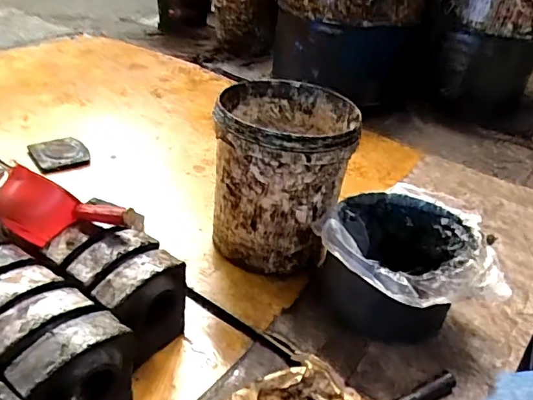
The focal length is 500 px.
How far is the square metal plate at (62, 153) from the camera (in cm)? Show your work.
Opposite edges: (32, 160), (88, 148)
Actual span ~ 15.1 cm
Apparent span = sqrt((88 - 32)**2 + (160 - 148)**2) = 57 px
Depth = focal length * actual span / apparent span = 500 * 15.1 / 57 = 132.5 cm
